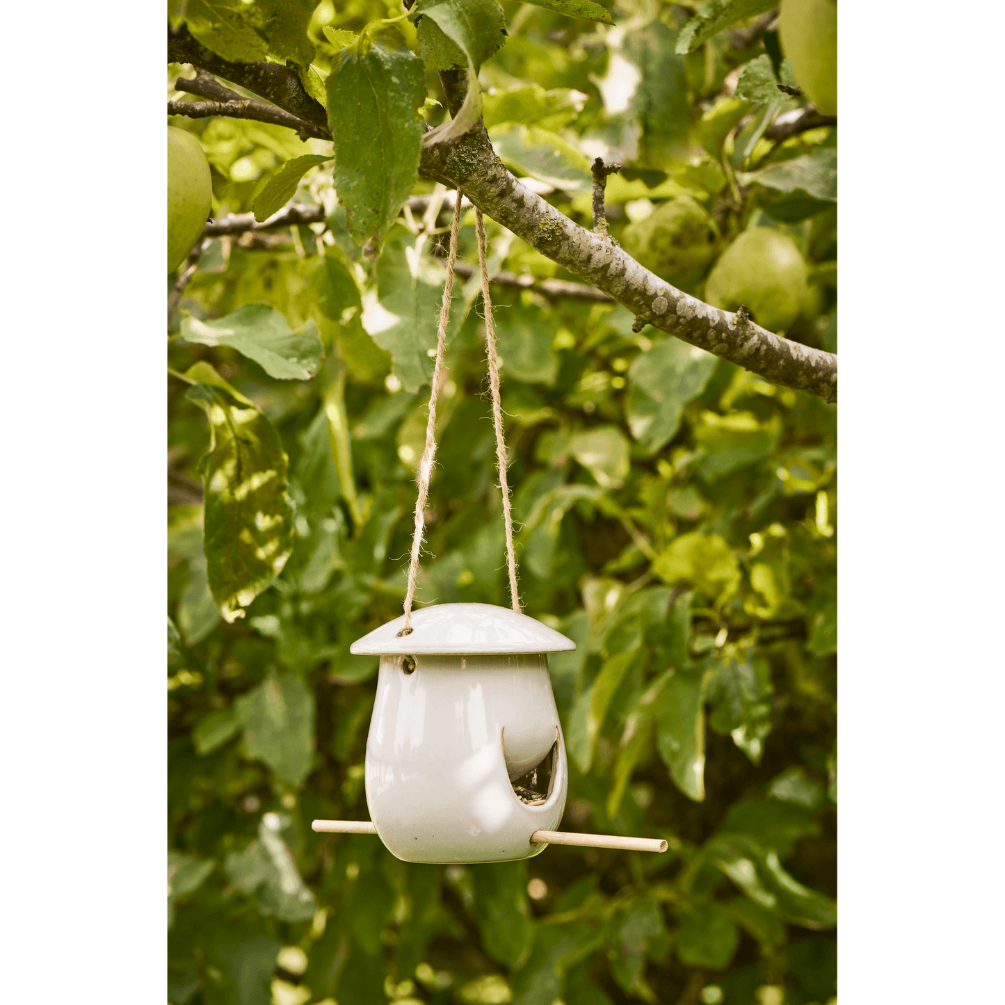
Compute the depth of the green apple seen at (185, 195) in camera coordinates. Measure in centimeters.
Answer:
79.2
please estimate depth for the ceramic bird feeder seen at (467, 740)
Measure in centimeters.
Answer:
76.3
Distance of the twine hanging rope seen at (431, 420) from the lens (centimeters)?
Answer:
75.0
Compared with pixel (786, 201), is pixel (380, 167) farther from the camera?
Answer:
No
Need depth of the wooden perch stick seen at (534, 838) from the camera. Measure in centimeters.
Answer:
77.2
